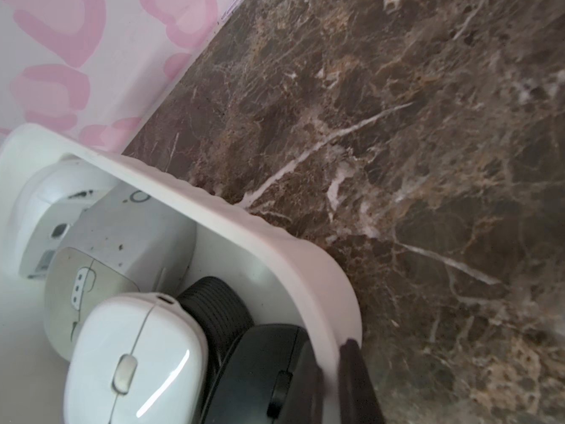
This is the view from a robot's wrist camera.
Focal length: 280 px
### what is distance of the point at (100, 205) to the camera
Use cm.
17.5

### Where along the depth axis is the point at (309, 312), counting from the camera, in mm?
85

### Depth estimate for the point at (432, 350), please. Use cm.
12.5

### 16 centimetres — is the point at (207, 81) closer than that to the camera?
no

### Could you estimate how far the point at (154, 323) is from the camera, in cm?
13.5

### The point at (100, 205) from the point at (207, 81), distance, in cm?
12.4

